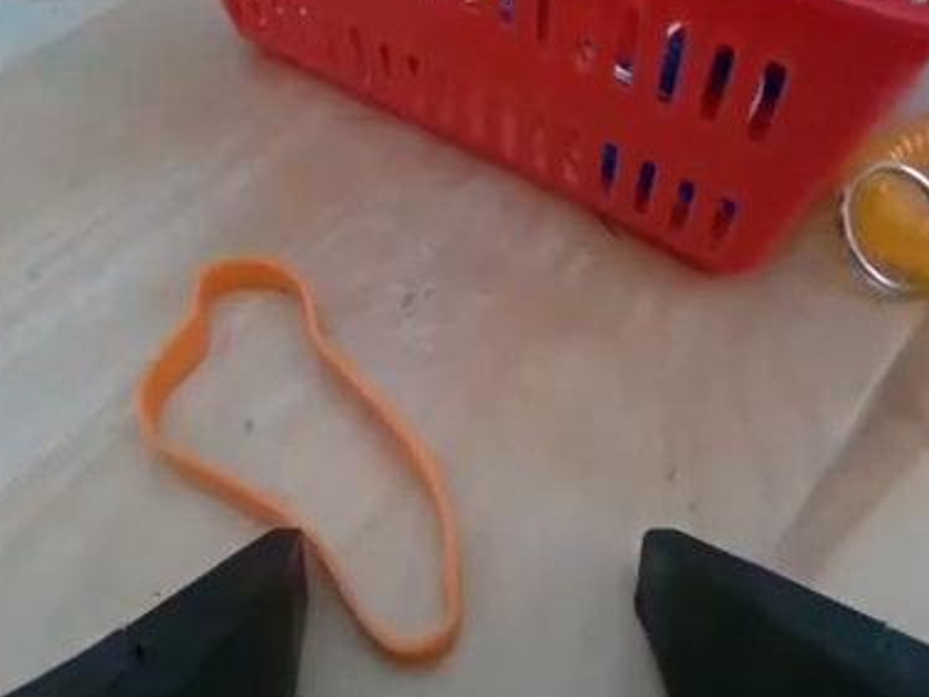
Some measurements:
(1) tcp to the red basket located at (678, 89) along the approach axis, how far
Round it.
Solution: Approximately 1 inch.
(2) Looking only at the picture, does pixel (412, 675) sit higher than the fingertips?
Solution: No.
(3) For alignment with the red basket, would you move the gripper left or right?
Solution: Right.
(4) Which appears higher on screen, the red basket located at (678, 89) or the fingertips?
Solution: The red basket located at (678, 89) is higher in the image.
